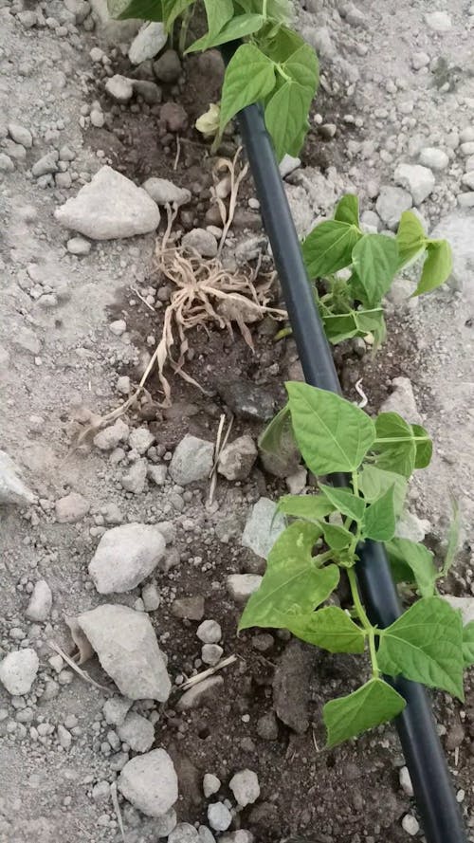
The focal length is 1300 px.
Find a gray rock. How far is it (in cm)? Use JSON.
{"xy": [110, 209], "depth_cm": 79.8}
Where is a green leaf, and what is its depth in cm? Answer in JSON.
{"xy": [290, 579], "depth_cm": 63.8}
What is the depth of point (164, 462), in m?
0.751
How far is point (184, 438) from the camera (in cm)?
75.1
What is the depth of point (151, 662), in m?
0.673
